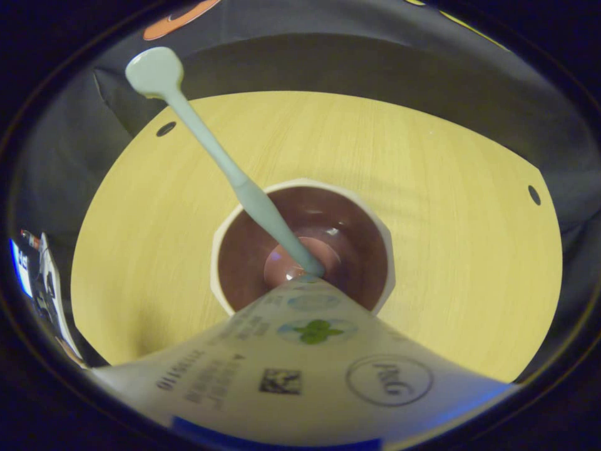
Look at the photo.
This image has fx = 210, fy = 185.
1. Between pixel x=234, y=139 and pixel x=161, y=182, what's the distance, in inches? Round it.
Looks like 5 in.
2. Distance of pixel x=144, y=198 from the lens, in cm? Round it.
Depth: 26 cm.
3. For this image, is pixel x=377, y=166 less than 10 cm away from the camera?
No
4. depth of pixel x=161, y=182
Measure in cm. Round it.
I'd estimate 26 cm.
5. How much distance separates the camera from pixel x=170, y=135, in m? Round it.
Roughly 0.31 m from the viewpoint.
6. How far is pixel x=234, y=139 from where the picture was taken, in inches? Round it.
11 in or so.
